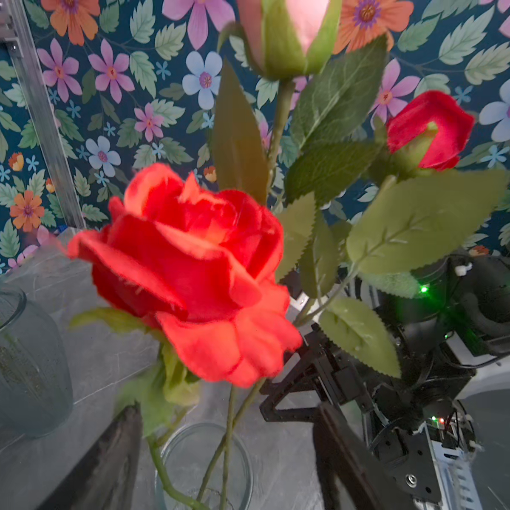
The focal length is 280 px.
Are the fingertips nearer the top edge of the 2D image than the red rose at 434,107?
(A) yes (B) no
B
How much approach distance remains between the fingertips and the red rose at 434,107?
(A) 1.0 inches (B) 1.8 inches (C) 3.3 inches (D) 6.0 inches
D
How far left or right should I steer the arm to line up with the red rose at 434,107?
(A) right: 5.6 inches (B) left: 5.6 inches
A
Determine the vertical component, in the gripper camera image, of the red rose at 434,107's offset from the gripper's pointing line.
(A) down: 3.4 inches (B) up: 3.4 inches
B
